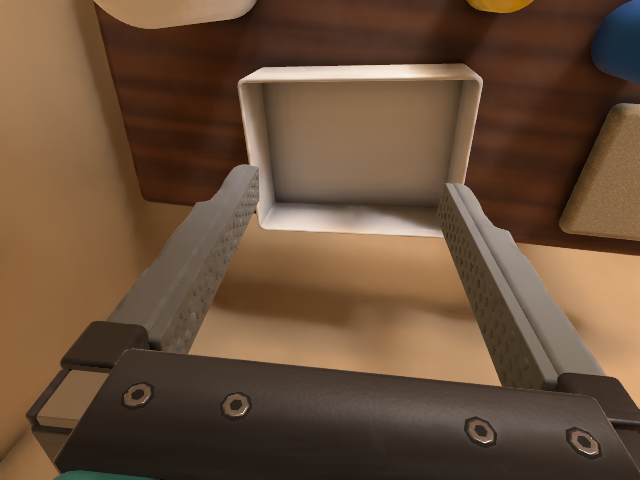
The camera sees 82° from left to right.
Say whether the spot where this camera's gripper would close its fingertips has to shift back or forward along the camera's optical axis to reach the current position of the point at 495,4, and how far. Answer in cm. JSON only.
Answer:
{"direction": "forward", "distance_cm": 13.8}

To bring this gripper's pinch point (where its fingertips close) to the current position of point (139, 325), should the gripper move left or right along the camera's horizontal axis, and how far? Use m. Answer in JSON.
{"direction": "left", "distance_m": 0.051}

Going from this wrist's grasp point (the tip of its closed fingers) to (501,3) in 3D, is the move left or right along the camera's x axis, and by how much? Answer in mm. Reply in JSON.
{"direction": "right", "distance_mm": 133}

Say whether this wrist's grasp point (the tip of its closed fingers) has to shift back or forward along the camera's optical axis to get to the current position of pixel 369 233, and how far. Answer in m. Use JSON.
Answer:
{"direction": "forward", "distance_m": 0.285}

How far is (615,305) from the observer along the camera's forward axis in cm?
72.6

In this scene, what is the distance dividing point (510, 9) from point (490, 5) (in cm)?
1.6

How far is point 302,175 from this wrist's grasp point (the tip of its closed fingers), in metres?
0.345

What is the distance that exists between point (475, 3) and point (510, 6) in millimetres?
59

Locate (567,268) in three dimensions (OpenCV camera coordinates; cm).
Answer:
(55.0, 6.3, 82.3)

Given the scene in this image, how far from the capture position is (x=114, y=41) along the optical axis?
0.450m

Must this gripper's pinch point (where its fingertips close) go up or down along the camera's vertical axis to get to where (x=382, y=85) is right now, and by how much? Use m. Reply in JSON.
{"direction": "up", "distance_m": 0.157}

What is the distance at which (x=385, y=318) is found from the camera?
2.201ft

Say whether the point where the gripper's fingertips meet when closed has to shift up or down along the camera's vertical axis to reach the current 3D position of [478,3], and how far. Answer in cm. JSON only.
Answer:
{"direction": "up", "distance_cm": 19.2}

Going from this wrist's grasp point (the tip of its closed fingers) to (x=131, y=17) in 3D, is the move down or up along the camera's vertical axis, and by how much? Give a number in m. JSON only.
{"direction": "up", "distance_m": 0.132}

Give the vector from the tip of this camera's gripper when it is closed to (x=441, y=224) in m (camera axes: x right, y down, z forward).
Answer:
(0.039, 0.015, -0.009)

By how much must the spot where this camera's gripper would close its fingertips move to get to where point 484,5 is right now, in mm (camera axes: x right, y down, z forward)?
(129, -181, 154)

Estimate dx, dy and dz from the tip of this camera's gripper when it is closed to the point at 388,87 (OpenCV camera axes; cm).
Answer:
(6.6, -15.4, 26.1)

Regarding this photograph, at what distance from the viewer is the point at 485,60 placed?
40.4cm

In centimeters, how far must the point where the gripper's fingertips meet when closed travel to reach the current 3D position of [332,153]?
32.6
